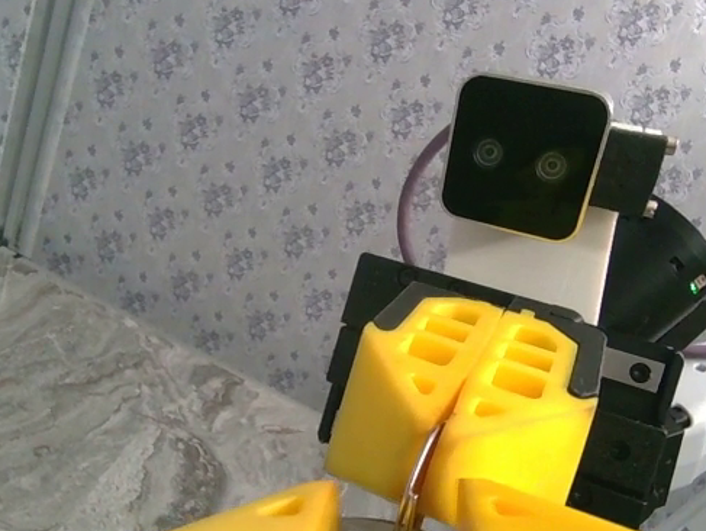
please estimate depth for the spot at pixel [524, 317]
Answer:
~14.1 cm
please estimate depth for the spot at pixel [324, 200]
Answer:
~71.3 cm
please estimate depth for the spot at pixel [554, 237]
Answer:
~16.0 cm
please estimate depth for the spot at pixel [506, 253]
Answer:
~17.4 cm
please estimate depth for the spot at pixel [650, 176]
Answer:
~15.4 cm
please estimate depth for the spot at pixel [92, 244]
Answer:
~79.7 cm
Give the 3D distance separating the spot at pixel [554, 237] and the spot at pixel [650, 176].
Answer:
~3.1 cm
